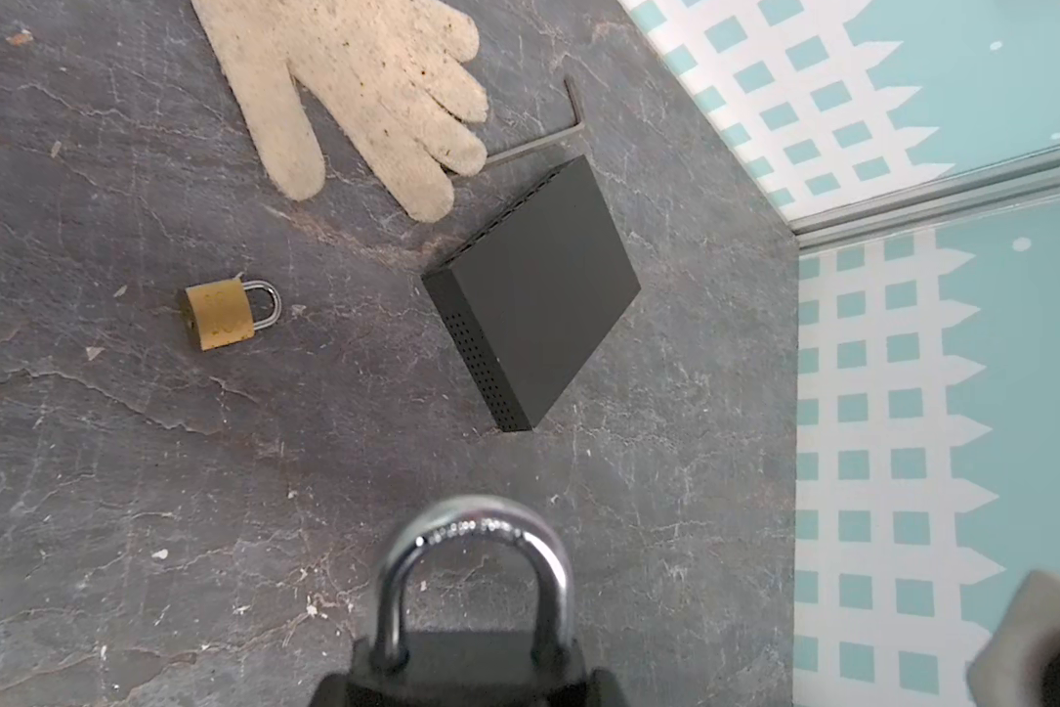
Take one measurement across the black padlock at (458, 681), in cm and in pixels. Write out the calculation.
Real span ≈ 3.0 cm
Opposite edges: (349, 676), (581, 687)
Span in the image = √((581 − 349)² + (687 − 676)²) = 232 px
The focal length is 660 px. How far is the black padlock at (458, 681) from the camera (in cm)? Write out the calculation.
Depth = focal length × real span ÷ span in the image = 660 × 3.0 ÷ 232 = 8.5 cm
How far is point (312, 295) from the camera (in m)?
0.313
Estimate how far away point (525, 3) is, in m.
0.465
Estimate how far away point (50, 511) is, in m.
0.229
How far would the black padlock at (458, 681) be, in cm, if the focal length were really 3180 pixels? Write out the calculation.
Depth = focal length × real span ÷ span in the image = 3180 × 3.0 ÷ 232 = 41.1 cm
